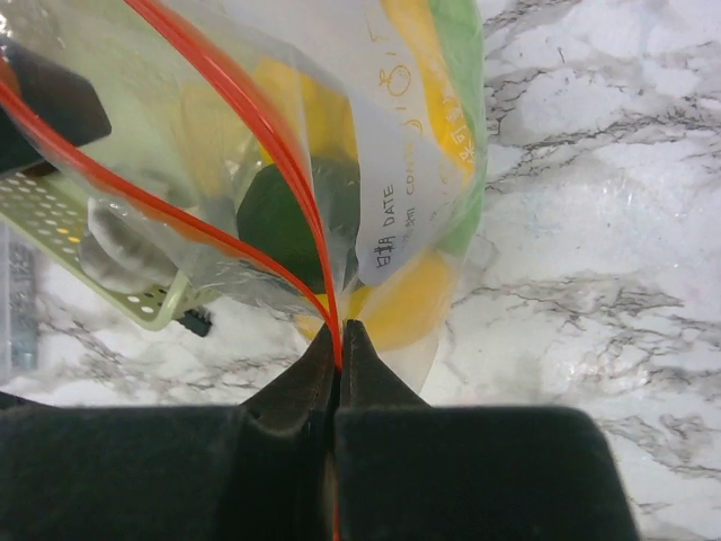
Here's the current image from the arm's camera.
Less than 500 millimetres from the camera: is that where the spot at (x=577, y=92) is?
Yes
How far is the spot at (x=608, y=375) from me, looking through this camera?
Around 308 millimetres
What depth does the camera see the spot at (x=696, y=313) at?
Around 288 millimetres
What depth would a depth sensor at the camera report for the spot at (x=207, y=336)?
Around 408 millimetres
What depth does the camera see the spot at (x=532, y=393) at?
Around 325 millimetres
